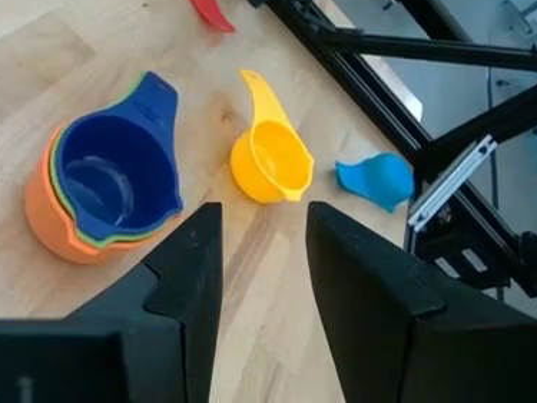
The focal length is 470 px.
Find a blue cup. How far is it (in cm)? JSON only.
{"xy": [116, 175], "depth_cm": 31.0}
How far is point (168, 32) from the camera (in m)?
0.447
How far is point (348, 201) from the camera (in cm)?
50.5
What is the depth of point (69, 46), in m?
0.361
